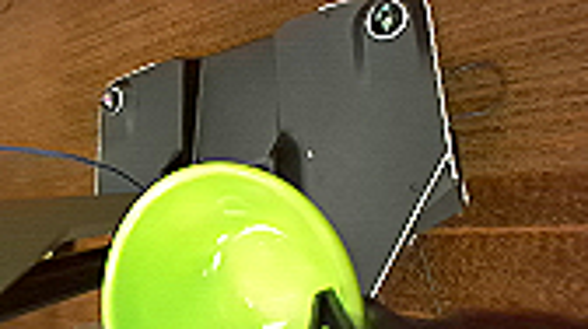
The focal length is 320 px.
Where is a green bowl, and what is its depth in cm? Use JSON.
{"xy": [229, 250], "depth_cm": 16.3}
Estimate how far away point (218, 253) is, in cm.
16.4
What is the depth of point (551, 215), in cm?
55.4
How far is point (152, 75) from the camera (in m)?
0.619
